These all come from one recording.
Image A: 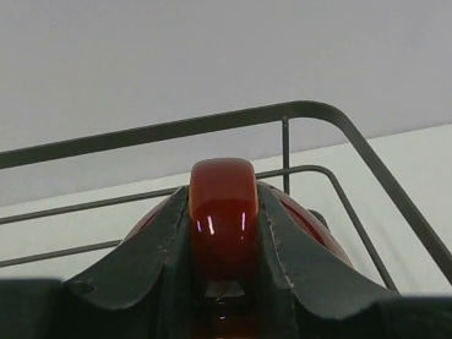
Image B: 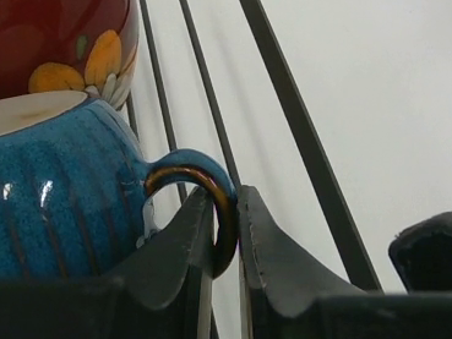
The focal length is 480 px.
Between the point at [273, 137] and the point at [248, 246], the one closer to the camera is the point at [248, 246].
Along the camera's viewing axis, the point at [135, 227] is 12.6 centimetres out.
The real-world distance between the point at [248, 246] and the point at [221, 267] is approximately 3.8 centimetres.
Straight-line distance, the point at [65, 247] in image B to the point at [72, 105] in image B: 4.0 centimetres.
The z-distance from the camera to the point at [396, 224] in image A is 32.4 centimetres.
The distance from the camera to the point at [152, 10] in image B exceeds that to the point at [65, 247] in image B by 21.6 centimetres.
